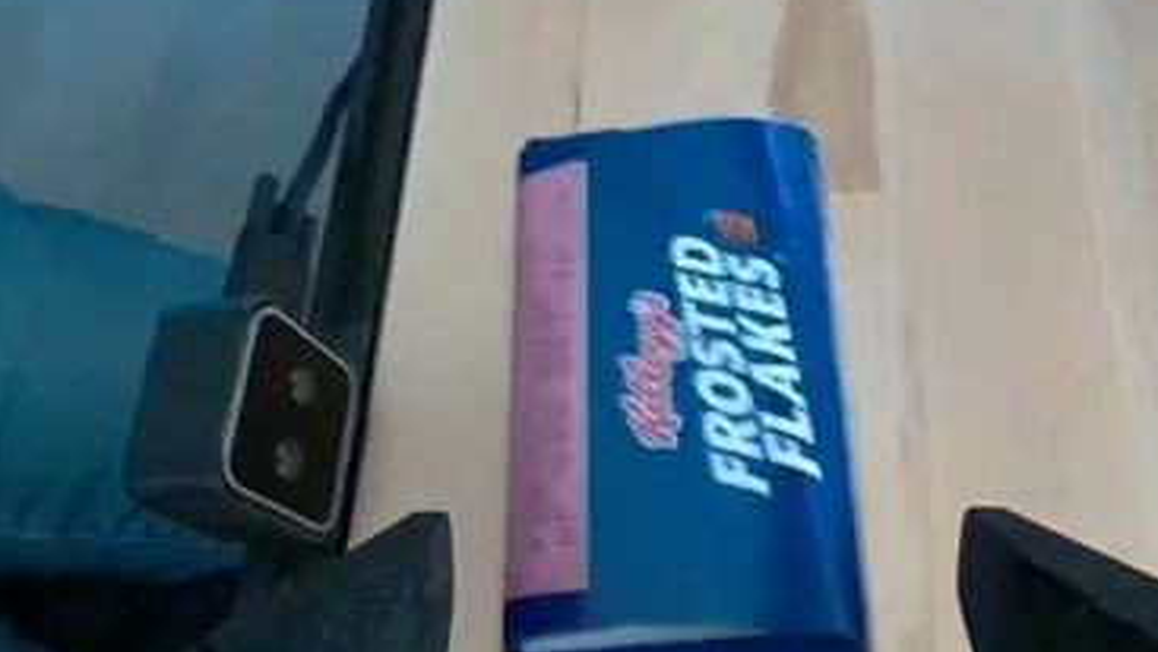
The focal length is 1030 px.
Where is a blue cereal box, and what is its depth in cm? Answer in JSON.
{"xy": [681, 568], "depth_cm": 10.8}
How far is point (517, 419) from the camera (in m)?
0.121
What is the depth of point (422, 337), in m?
0.277
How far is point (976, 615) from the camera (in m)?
0.102
